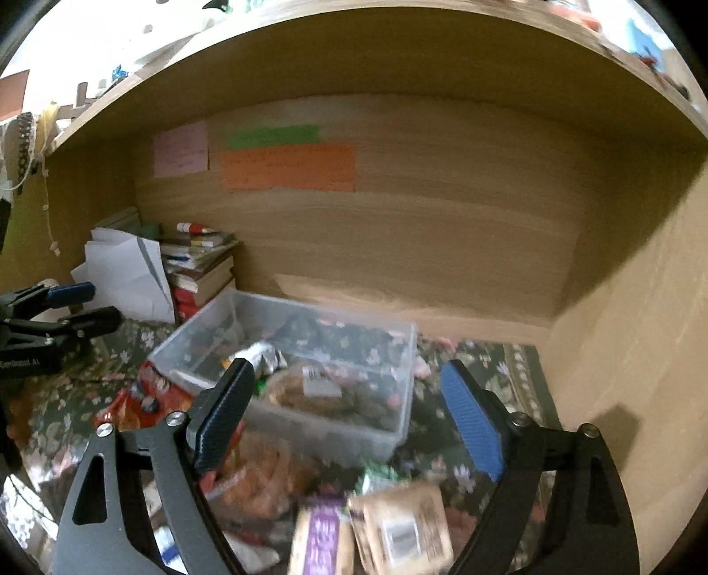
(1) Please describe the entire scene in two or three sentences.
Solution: A wooden alcove with a curved shelf above it contains a surface covered with a dark floral cloth. A transparent plastic bin sits on the cloth with a few items inside, while assorted packages lie in front of it and books and papers are stacked to the left. Coloured paper notes are attached to the back panel, and parts of black robotic grippers are visible in the foreground and at the left edge.
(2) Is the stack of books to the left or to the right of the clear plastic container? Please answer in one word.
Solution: Left
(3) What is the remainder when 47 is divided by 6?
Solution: The remainder is 5.
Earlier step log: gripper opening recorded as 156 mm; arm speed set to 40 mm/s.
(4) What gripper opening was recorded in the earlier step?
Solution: 156 mm
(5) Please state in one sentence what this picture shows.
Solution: The picture shows a black gripper with blue pads in front of a wooden desk nook that holds a clear plastic container, several packaged items, and a stack of books and papers.
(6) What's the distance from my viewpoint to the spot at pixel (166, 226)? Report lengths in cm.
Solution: 42.3 cm
